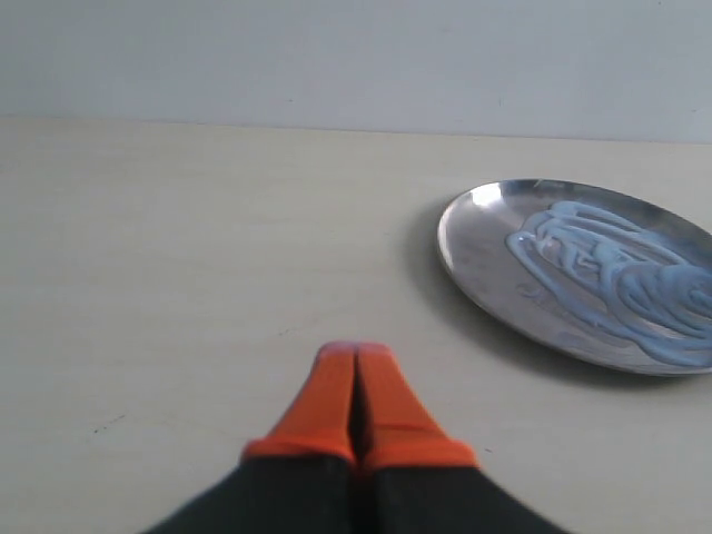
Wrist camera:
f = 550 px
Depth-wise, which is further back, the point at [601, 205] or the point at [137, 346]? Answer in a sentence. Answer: It would be the point at [601, 205].
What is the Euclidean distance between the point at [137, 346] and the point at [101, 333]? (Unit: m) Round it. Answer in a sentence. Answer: They're about 0.03 meters apart.
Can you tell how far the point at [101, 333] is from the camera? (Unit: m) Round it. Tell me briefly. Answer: 0.36 meters from the camera.
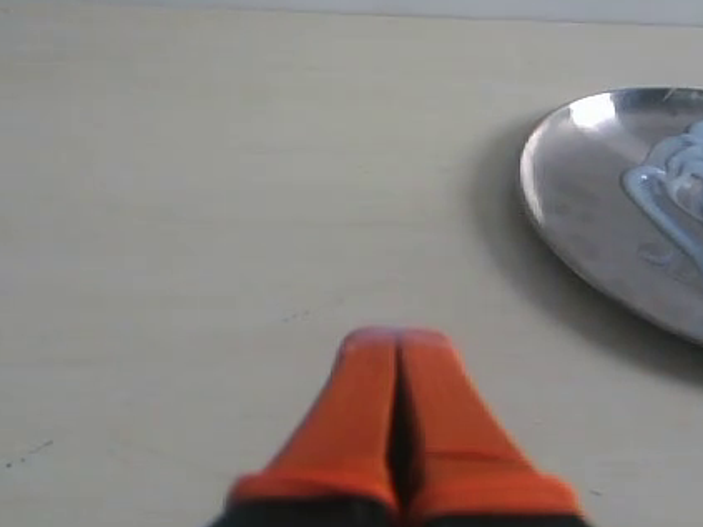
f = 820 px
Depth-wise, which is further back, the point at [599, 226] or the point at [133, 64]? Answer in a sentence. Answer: It would be the point at [133, 64].
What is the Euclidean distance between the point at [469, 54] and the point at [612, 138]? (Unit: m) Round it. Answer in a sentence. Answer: They're about 0.15 meters apart.
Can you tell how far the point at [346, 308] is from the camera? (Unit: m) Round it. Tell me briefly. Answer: 0.39 meters from the camera.
